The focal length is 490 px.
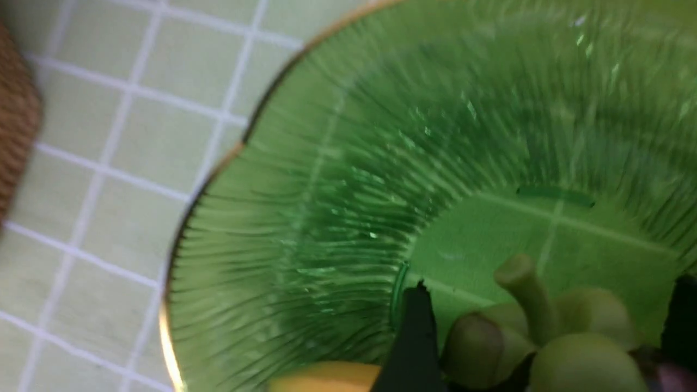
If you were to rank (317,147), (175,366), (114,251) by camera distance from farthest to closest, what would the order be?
1. (114,251)
2. (317,147)
3. (175,366)

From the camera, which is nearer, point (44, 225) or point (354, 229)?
point (354, 229)

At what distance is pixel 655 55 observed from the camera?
166 millimetres

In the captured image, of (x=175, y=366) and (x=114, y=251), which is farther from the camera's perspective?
(x=114, y=251)

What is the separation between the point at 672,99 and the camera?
165 millimetres

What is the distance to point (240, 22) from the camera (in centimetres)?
22.3

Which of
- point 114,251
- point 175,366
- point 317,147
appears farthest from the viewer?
point 114,251

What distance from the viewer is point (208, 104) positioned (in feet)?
0.725

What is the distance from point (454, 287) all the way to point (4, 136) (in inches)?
8.10

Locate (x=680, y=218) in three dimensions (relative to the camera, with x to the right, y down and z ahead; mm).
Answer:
(114, 5, 175)

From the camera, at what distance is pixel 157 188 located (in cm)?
22.1

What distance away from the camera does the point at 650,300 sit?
0.578 feet

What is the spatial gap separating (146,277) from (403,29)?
149mm

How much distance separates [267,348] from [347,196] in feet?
0.222

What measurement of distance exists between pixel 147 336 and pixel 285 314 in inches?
2.55

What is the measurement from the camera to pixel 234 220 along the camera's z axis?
7.32 inches

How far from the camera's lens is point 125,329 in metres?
0.216

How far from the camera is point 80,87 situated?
23.4 cm

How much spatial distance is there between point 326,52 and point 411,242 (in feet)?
0.260

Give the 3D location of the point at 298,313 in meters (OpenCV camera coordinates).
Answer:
(-0.024, 0.044, 0.197)

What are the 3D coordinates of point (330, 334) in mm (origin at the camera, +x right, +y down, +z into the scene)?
(-11, 51, 195)

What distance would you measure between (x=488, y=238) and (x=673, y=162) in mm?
68

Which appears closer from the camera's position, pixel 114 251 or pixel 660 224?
pixel 660 224
